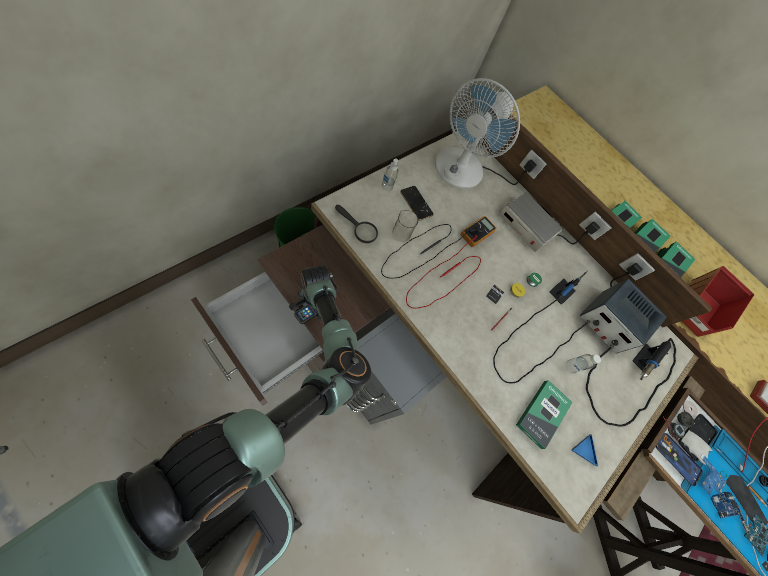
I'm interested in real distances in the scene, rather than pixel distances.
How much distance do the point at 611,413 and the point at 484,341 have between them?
18.99 inches

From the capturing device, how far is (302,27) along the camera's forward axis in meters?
1.162

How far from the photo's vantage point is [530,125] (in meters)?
1.681

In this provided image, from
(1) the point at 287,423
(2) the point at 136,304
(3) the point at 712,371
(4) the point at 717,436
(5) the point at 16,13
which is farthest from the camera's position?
(2) the point at 136,304

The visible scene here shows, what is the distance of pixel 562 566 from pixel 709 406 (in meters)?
0.953

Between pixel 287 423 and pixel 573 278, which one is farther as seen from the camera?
pixel 573 278

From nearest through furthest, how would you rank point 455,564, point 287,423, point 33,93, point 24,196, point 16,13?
point 287,423, point 16,13, point 33,93, point 24,196, point 455,564

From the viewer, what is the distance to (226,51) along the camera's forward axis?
106.5 cm

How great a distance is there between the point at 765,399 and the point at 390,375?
135.7cm

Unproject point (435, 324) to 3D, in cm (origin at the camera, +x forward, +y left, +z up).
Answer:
(118.1, -17.0, -12.1)

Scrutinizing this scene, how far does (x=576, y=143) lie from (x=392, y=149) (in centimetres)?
100.3

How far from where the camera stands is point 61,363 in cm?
153.3

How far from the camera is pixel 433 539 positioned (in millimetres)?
1561

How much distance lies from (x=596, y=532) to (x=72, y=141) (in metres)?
2.563

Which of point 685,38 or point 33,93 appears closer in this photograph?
point 33,93

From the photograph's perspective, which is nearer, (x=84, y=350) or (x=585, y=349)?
(x=585, y=349)

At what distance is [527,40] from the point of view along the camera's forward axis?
1807 millimetres

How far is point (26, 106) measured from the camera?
86.1 cm

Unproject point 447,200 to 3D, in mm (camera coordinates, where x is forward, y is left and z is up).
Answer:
(1408, -250, 345)

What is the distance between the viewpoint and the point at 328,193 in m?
2.079

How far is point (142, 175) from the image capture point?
1.212 metres

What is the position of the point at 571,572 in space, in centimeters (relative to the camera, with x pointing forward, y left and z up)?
(162.3, -85.2, -129.3)

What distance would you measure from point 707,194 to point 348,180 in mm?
1742
